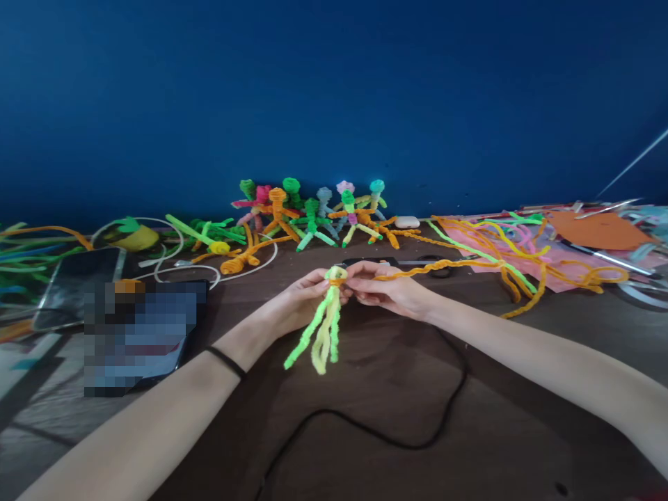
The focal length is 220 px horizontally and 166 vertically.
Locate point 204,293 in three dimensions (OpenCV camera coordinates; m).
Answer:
(-0.185, 0.083, 0.345)

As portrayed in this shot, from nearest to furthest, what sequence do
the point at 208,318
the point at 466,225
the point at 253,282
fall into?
the point at 208,318, the point at 253,282, the point at 466,225

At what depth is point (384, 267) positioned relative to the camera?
26.7 centimetres

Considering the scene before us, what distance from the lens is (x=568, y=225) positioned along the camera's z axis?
0.413 m

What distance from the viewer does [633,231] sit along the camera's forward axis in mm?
379

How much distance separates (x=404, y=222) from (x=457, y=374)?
35.2cm

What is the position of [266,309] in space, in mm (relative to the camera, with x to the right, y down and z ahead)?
(-73, 88, 257)

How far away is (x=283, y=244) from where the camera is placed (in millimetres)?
435

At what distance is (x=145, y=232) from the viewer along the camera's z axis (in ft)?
1.345

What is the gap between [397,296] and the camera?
0.761ft

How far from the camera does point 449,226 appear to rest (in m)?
0.457

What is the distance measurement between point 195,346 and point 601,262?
25.29 inches

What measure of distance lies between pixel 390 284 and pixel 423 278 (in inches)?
5.40

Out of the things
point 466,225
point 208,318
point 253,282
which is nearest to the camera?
point 208,318

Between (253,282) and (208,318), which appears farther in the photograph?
(253,282)

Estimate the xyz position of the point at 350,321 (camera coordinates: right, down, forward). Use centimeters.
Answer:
(2.4, 12.4, 28.6)

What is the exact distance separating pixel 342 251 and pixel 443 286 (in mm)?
193

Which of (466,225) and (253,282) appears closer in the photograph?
(253,282)

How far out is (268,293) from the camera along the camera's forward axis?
0.340 metres

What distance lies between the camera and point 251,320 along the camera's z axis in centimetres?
25.3

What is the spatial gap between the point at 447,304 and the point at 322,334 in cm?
13.9

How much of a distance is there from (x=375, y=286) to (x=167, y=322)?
0.904 feet
